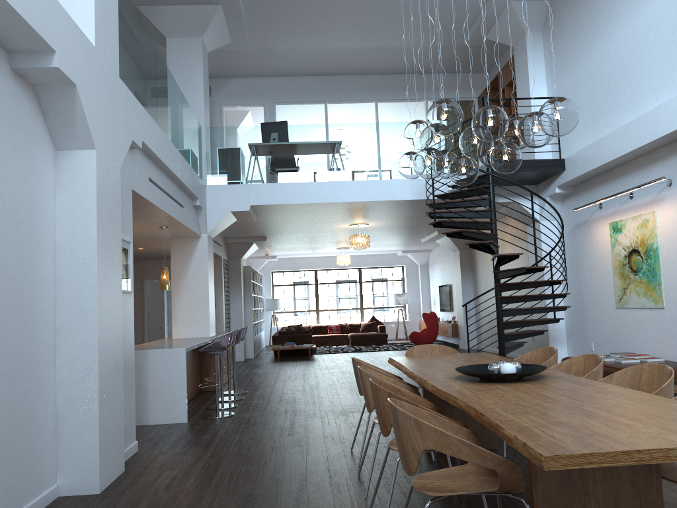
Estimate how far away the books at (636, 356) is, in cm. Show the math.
Opposite edges: (619, 355), (650, 356)
Actual size ≈ 38.6 cm
Size in pixels = √((650 - 619)² + (356 - 355)²) = 31 px
Focal length ≈ 590 px
Depth = focal length × actual size / size in pixels = 590 × 38.6 / 31 = 734.6 cm
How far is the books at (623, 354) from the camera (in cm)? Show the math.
Opposite edges: (609, 354), (634, 354)
Actual size ≈ 33.5 cm
Size in pixels = 634 - 609 = 25 px
Depth = focal length × actual size / size in pixels = 590 × 33.5 / 25 = 790.6 cm
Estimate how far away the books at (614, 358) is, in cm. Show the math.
Opposite edges: (603, 359), (623, 358)
Actual size ≈ 24.4 cm
Size in pixels = √((623 - 603)² + (359 - 358)²) = 20 px
Depth = focal length × actual size / size in pixels = 590 × 24.4 / 20 = 719.8 cm
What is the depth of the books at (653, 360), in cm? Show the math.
Opposite edges: (639, 359), (665, 360)
Actual size ≈ 30.7 cm
Size in pixels = √((665 - 639)² + (360 - 359)²) = 26 px
Depth = focal length × actual size / size in pixels = 590 × 30.7 / 26 = 696.7 cm
